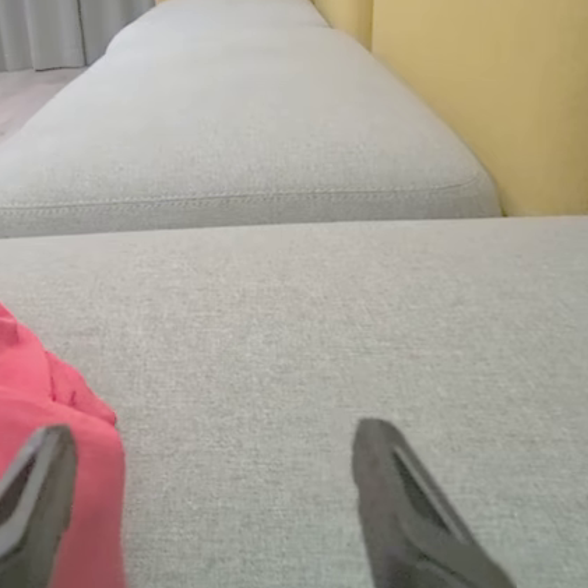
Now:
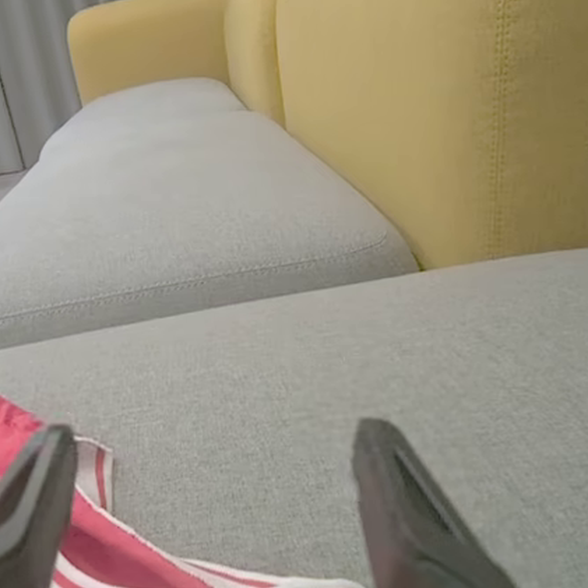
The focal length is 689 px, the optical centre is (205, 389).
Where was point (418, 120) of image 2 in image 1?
[533, 54]
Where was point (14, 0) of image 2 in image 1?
out of view
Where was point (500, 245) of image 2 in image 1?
out of view
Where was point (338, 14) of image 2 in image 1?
out of view
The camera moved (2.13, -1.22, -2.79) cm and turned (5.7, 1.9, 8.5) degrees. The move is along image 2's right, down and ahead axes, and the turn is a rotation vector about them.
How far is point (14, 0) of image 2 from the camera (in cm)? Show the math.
Same point in image 1: out of view, so can't triangulate
Depth ≈ 343.8 cm
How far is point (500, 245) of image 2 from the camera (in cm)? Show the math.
Same point in image 1: out of view, so can't triangulate
Depth ≈ 63.2 cm
